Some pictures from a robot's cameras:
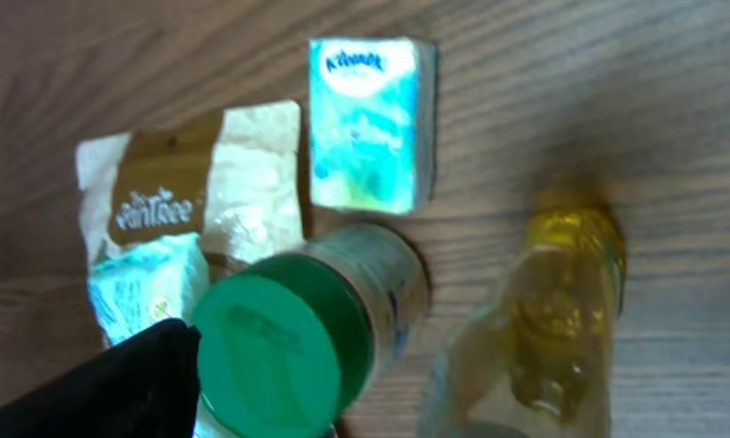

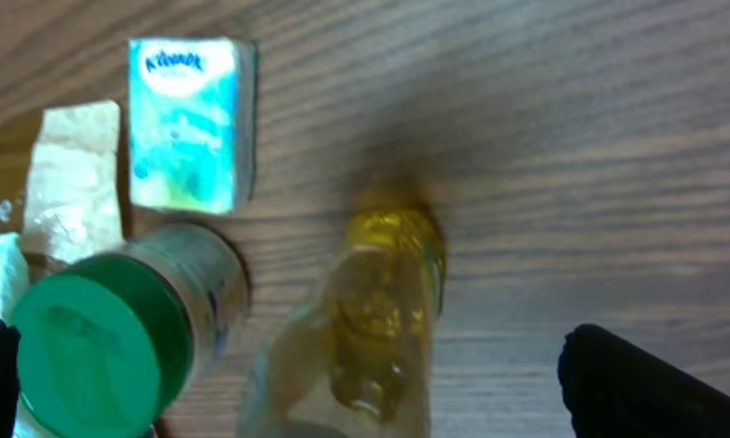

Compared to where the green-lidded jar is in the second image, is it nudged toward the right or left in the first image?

Right.

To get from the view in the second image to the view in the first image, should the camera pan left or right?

Left.

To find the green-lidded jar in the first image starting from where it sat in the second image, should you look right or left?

Right.

